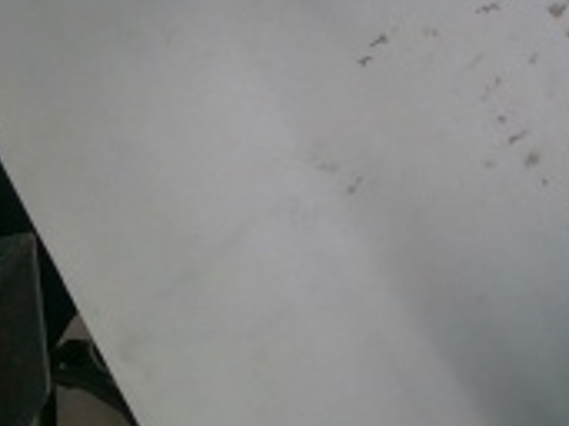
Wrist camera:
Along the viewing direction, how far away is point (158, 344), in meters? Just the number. 0.290
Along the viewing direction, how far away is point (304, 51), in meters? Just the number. 0.298
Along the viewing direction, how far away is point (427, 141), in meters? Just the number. 0.283
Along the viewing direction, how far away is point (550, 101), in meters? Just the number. 0.276
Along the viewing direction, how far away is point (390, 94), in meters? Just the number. 0.288
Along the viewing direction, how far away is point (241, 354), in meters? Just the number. 0.283
